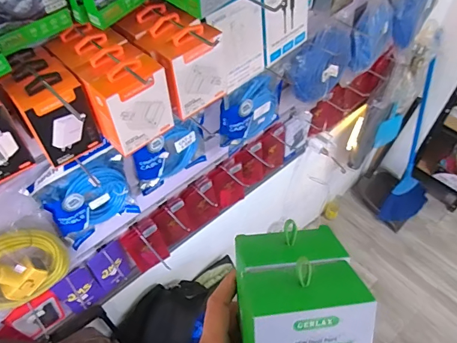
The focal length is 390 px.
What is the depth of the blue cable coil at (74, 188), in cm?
75.6
